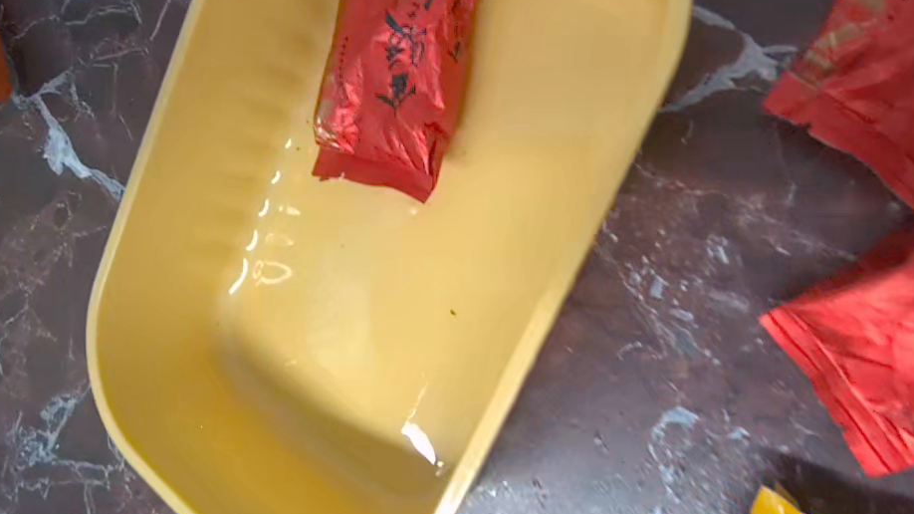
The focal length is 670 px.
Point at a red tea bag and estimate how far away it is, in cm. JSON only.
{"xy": [396, 65], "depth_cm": 24.3}
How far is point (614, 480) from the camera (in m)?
0.245
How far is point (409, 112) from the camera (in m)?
0.243
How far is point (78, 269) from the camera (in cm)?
36.3
